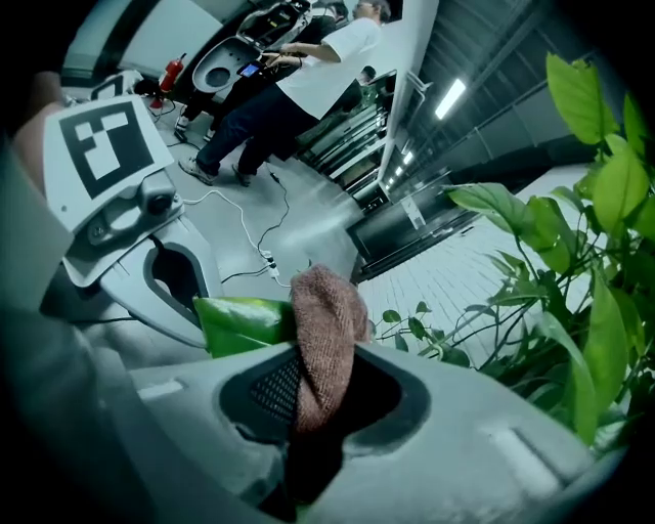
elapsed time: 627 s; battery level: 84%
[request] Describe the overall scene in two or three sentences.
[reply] A gripper holds a brownish piece of fabric in a large indoor space with long ceiling lights. Green leaves grow on one side, and another device with a black-and-white square marker is on the other. In the background, a person in a white T-shirt and dark trousers stands near some equipment, with cables running across the floor.
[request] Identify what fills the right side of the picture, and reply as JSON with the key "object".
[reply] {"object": "leafy green plant"}
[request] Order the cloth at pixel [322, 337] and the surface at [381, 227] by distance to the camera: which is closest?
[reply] The cloth at pixel [322, 337]
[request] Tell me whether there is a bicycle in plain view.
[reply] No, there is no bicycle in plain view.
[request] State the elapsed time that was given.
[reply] The elapsed time is 627 s.
